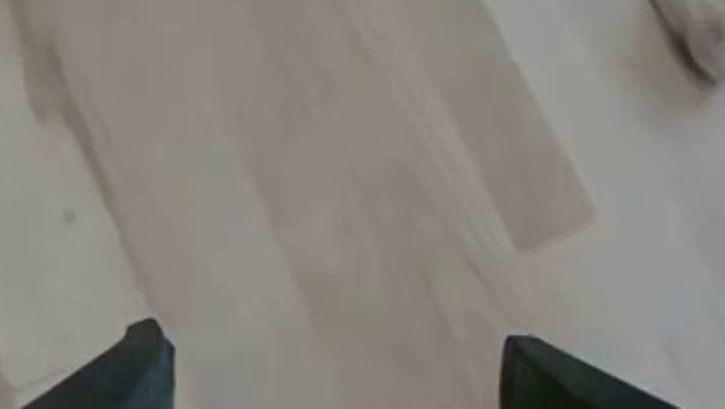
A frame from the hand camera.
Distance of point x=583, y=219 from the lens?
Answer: 321 mm
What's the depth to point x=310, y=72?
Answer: 282 mm
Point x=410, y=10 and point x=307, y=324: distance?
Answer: 144 mm
